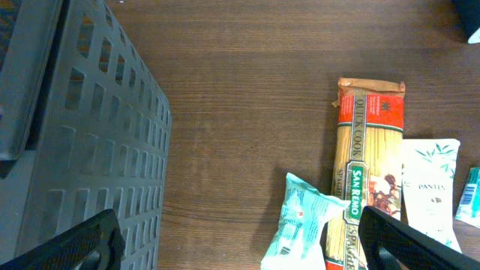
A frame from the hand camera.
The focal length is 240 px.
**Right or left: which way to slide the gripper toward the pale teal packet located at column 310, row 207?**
Horizontally, the pale teal packet located at column 310, row 207 is offset from the gripper to the right.

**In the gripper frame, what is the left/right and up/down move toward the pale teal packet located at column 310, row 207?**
To center the pale teal packet located at column 310, row 207 on the tool axis, the gripper moves 8.9 cm right and 14.5 cm down.

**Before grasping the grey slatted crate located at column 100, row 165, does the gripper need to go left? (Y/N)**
Y.

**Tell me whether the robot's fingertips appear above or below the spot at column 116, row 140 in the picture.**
In the picture, the robot's fingertips are below the spot at column 116, row 140.

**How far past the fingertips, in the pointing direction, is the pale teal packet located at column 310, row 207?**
The gripper's remaining advance to be level with the pale teal packet located at column 310, row 207 is 16.6 cm.

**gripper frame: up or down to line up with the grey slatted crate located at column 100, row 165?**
For pointing at the grey slatted crate located at column 100, row 165, the required vertical shift in the end effector's frame is down.

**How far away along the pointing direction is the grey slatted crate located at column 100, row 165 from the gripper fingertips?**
The grey slatted crate located at column 100, row 165 lies ahead of the gripper tips, along the gripper axis, by 8.2 cm.

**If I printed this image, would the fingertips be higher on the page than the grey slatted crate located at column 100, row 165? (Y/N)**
N.

